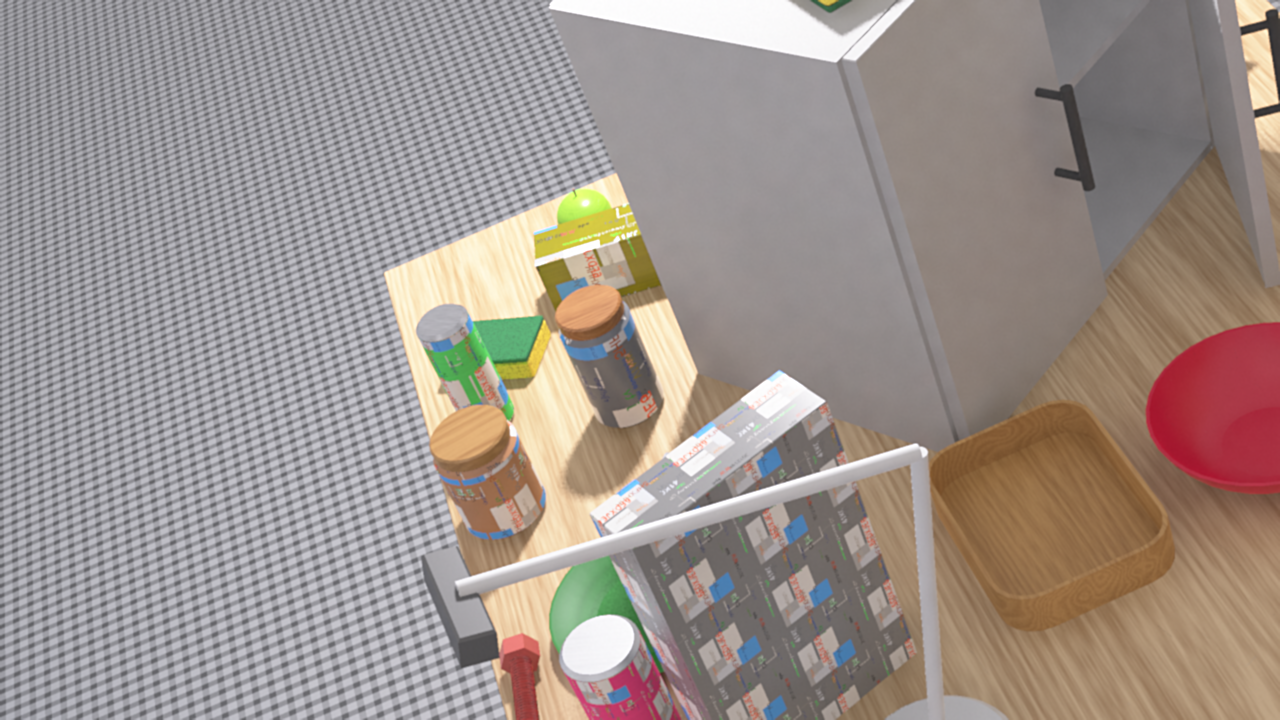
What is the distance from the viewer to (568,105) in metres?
3.803

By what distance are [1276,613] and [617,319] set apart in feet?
2.104

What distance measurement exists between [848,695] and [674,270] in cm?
45.4

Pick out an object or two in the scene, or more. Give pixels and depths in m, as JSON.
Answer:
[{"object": "bolt", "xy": [521, 672], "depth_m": 1.774}, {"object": "can", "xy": [461, 359], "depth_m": 1.990}]

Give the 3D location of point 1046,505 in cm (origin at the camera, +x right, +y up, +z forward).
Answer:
(33.7, -12.1, 175.2)

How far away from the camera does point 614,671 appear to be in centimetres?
160.7

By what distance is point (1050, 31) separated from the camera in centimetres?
187.5

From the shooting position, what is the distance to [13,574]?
3.303 metres

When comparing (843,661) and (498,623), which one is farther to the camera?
(498,623)

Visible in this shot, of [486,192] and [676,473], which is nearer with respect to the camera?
[676,473]

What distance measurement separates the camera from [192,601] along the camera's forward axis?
122.79 inches

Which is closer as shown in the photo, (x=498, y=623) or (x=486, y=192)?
(x=498, y=623)

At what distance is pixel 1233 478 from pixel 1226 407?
81mm

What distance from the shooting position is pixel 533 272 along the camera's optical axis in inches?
87.86

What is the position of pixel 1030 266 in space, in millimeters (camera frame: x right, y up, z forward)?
(334, 80, 1808)

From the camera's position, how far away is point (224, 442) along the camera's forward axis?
133.20 inches

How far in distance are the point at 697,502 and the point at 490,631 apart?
230 millimetres

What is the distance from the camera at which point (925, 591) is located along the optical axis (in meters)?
1.472
